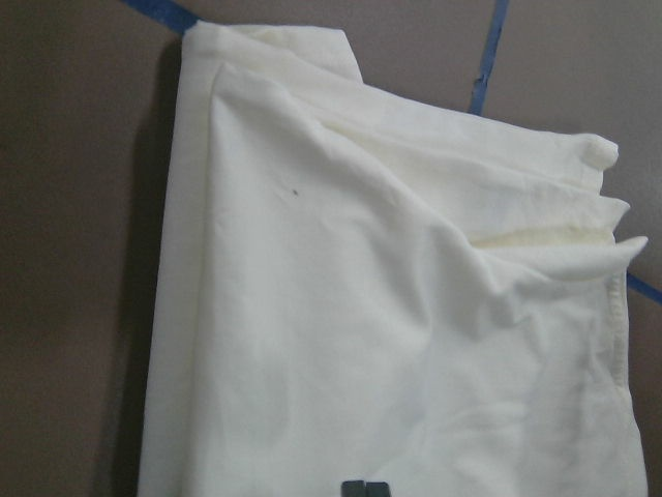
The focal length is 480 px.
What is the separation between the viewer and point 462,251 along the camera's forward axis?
240mm

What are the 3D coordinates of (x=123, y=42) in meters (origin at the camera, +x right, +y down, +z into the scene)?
(-0.074, -0.074, 0.171)

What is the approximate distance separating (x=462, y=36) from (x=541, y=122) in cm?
7.5

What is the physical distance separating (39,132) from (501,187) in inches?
8.59

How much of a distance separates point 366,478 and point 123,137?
173mm

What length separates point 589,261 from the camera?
0.992 ft

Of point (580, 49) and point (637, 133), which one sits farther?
point (637, 133)

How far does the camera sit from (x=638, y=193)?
0.345m

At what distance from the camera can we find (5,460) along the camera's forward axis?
155 millimetres

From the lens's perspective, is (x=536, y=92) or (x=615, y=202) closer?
(x=536, y=92)

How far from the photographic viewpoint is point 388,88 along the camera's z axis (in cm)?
22.7

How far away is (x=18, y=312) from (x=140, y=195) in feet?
0.181

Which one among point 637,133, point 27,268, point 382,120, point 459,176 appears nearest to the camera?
point 27,268

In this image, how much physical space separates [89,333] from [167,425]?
4.3cm

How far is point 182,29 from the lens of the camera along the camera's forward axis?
181mm

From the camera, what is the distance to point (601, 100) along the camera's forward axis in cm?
31.9

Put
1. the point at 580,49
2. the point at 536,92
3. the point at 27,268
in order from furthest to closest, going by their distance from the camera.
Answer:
the point at 580,49
the point at 536,92
the point at 27,268

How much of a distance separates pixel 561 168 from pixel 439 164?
0.100m

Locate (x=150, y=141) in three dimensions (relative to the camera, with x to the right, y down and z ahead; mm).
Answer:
(-66, -40, 176)

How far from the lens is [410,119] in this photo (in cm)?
23.5

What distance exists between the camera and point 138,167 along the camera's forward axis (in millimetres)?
175

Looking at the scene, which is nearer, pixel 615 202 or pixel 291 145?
pixel 291 145

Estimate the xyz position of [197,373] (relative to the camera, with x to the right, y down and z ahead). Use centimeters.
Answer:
(-4.9, 4.4, 17.5)
